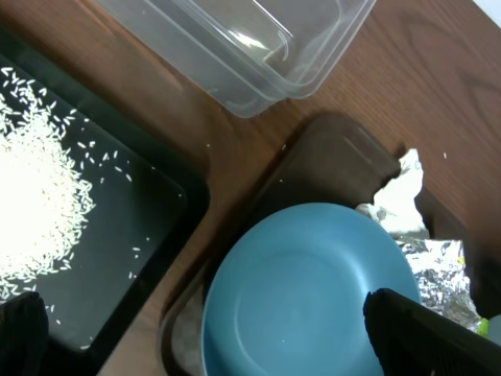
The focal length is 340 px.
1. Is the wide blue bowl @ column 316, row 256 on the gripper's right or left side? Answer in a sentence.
The wide blue bowl is positioned to the gripper's right.
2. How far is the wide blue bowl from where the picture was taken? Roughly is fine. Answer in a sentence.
The wide blue bowl sits 32cm from the camera.
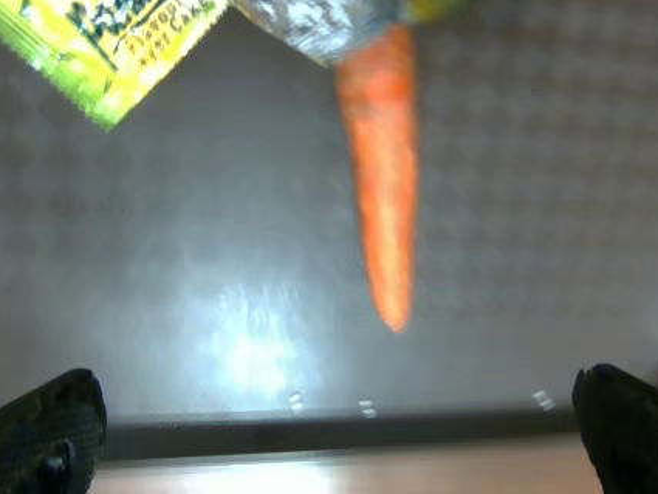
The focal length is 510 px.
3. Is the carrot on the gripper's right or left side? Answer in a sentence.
The carrot is positioned to the gripper's right.
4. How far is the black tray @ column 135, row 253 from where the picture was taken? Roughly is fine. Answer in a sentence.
The black tray sits 20cm from the camera.
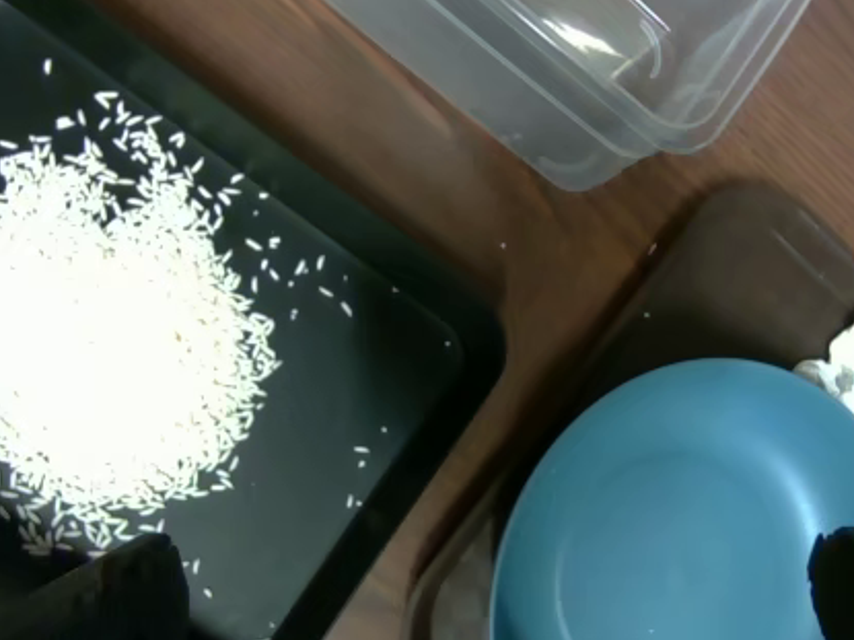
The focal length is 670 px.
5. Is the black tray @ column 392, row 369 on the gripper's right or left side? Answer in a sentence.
The black tray @ column 392, row 369 is positioned to the gripper's left.
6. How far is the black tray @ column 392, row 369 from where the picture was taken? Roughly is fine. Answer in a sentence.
The black tray @ column 392, row 369 sits 29cm from the camera.
